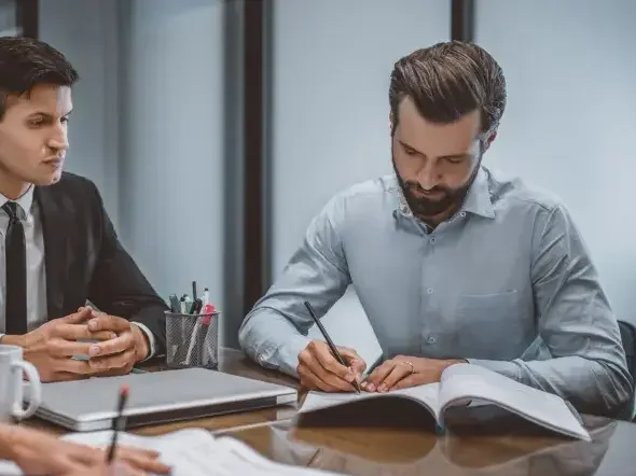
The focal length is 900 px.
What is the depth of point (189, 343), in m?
1.768
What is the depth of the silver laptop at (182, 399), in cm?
137.5
